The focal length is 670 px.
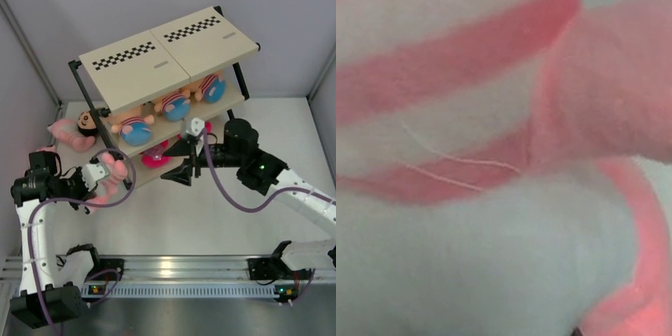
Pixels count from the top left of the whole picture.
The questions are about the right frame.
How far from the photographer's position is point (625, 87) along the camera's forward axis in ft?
0.342

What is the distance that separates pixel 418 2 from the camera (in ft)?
0.363

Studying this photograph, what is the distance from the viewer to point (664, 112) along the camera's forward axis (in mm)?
103

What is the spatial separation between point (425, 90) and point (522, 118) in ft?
0.055

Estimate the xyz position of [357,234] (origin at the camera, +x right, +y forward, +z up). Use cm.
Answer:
(-2.7, 12.2, -1.2)

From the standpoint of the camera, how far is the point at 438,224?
117 millimetres

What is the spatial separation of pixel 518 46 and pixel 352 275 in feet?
0.165

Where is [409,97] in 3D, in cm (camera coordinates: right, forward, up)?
(-1.6, 11.6, 1.2)

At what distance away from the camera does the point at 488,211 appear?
0.116m

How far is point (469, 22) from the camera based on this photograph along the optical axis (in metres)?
0.112

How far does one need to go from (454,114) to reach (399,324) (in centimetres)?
3.9

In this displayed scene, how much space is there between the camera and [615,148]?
111 millimetres

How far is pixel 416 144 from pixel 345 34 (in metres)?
0.021

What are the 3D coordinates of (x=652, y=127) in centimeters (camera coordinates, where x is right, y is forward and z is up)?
(2.3, 10.5, 0.6)

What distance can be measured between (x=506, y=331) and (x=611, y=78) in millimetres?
45

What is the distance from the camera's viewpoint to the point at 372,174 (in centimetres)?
12.2

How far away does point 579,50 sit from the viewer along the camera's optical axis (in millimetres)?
108

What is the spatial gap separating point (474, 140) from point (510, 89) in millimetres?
11
